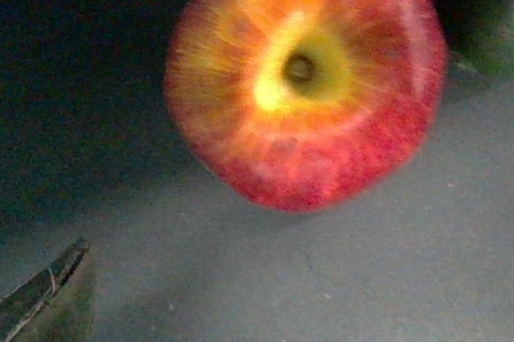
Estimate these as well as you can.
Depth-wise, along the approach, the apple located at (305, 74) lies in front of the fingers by 5 centimeters.
